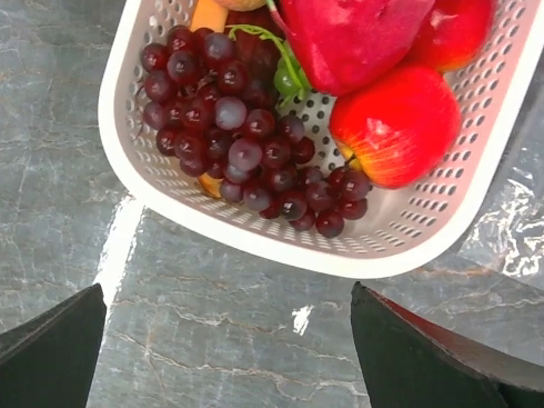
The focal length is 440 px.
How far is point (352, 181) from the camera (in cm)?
28.4
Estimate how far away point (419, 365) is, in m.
0.097
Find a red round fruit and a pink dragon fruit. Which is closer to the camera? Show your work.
Red round fruit: pixel (395, 126), depth ≈ 25.8 cm
Pink dragon fruit: pixel (345, 20), depth ≈ 22.1 cm
Depths: 22.1 < 25.8
Closer to the camera: pink dragon fruit
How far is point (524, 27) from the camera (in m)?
0.254
